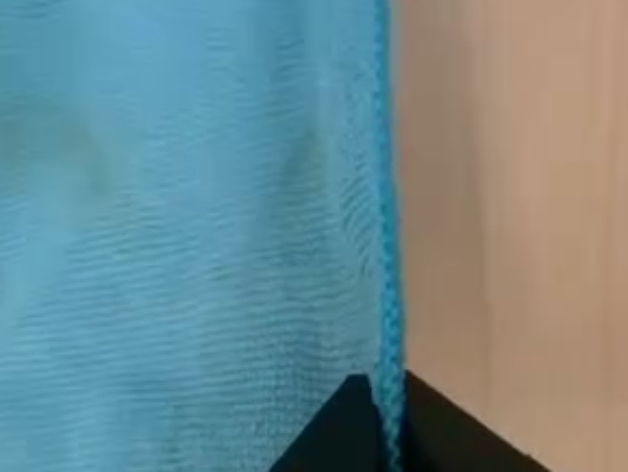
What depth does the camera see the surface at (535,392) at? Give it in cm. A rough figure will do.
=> It's roughly 15 centimeters from the lens.
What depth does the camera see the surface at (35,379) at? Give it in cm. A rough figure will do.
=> It's roughly 16 centimeters from the lens.
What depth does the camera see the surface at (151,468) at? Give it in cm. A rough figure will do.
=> It's roughly 15 centimeters from the lens.
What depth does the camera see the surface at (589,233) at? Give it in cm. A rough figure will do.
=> It's roughly 15 centimeters from the lens.
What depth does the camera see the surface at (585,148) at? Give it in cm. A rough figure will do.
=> It's roughly 15 centimeters from the lens.
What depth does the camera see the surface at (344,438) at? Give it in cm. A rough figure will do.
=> It's roughly 8 centimeters from the lens.
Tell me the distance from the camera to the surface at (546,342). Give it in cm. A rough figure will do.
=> Maybe 15 centimeters.
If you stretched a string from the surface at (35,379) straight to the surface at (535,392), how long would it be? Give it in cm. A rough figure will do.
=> Roughly 11 centimeters in a straight line.
